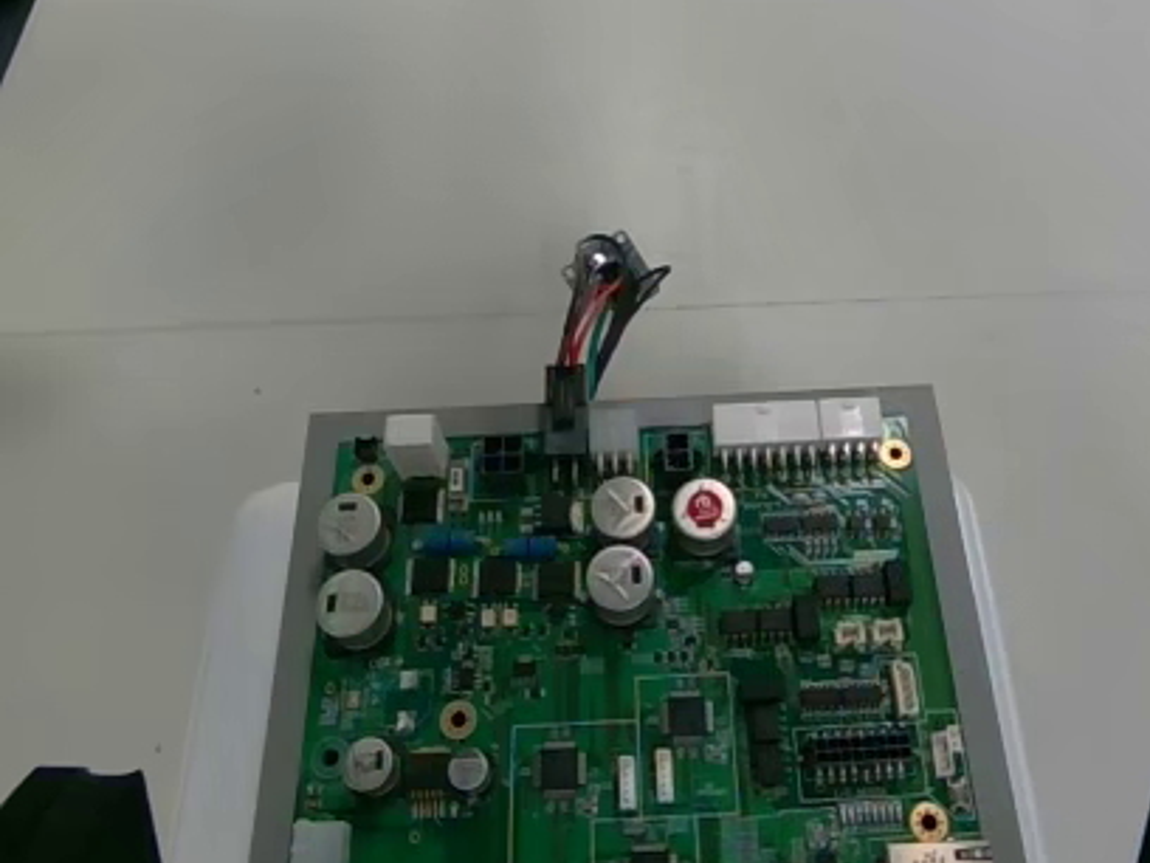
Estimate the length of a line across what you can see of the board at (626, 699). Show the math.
Real size ≈ 17.2 cm
Edges: (305, 713), (953, 686)
Apparent size = sqrt((953 - 305)^2 + (713 - 686)^2) = 649 px
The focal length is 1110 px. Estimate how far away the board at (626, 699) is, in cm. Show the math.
Distance from the camera = focal length * real size / apparent size = 1110 * 17.2 / 649 = 29.4 cm
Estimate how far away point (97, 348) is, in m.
0.542
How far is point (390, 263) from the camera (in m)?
0.566
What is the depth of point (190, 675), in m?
0.454
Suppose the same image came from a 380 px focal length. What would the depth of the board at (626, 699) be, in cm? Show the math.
Distance from the camera = focal length * real size / apparent size = 380 * 17.2 / 649 = 10.1 cm
